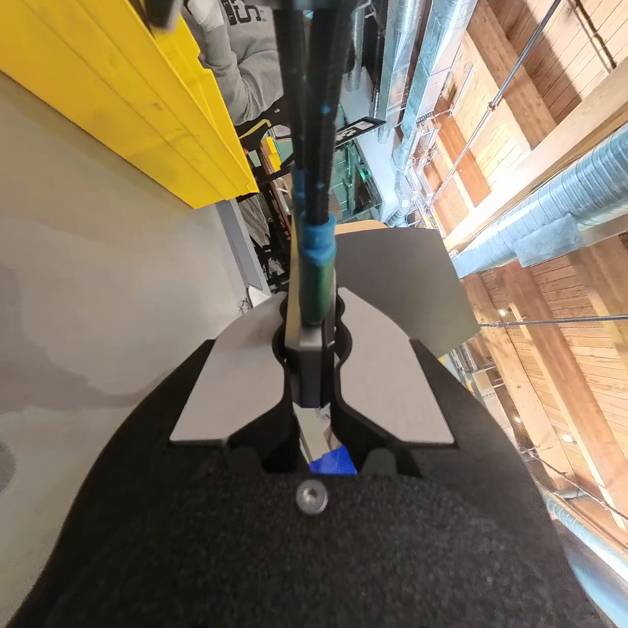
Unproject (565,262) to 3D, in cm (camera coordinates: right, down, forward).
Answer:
(299.7, -61.1, 314.6)

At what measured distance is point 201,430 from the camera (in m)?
0.064

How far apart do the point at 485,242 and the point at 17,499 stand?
366.9cm

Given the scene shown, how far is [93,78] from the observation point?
196mm

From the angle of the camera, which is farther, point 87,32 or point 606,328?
point 606,328

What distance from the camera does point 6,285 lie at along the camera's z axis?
0.134 m

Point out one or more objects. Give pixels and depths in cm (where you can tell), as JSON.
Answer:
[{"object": "switch", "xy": [307, 370], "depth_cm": 8.9}, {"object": "black cords", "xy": [316, 102]}]

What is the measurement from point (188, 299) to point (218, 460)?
0.266m

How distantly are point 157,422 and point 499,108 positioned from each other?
412.9cm

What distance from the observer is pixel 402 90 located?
4.209 m

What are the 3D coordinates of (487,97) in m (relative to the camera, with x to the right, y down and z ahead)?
(2.148, -2.679, 3.268)

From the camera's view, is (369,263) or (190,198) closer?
(190,198)

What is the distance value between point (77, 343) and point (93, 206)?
12.2 centimetres

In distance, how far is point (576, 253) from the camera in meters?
2.549

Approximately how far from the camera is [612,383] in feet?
10.308

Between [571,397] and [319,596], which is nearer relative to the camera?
[319,596]

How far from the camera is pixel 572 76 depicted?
7.665 ft

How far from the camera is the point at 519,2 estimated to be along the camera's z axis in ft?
8.245
